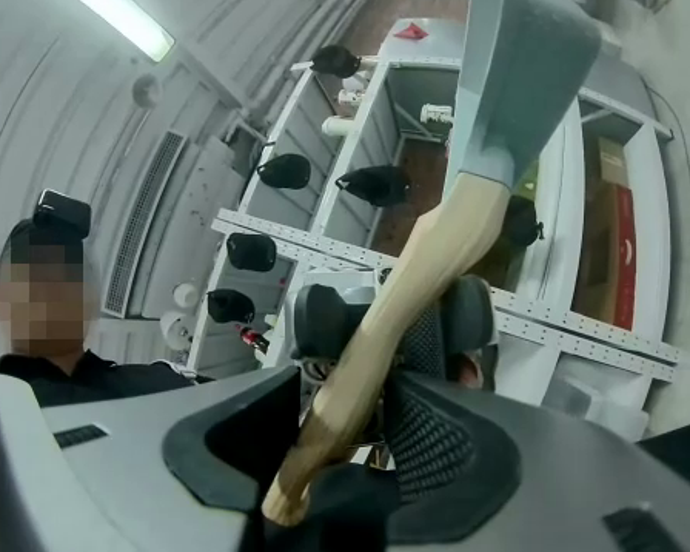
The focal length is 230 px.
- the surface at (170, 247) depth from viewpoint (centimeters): 145
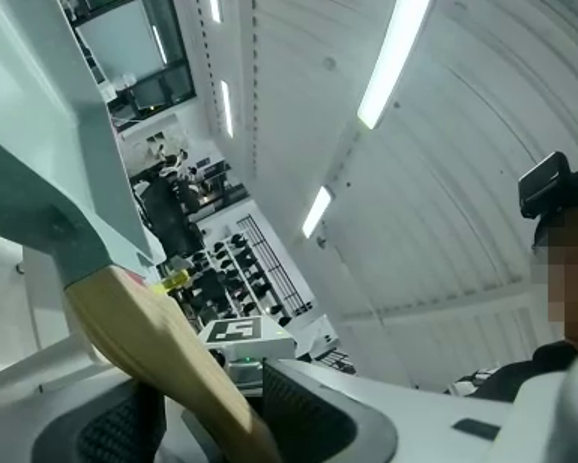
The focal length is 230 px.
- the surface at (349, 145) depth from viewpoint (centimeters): 294
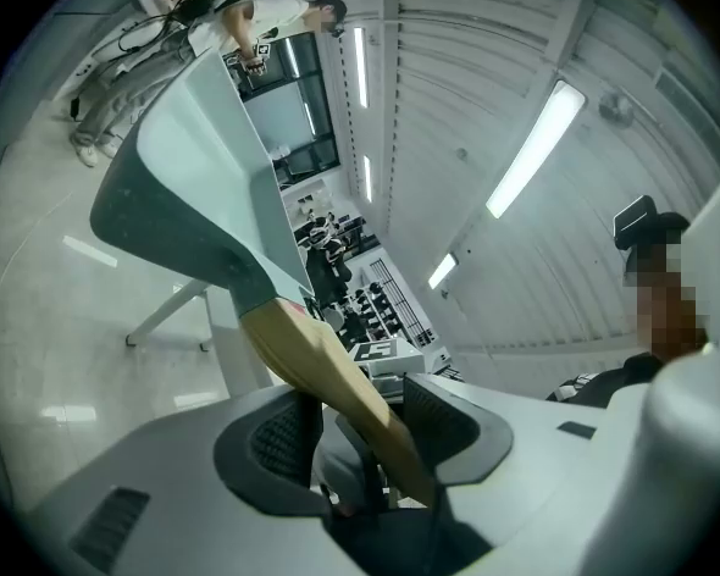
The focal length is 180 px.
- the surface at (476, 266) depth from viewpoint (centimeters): 245
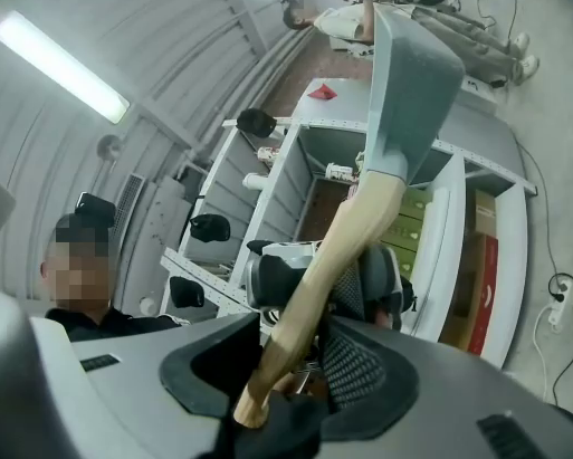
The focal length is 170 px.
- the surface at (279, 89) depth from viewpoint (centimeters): 201
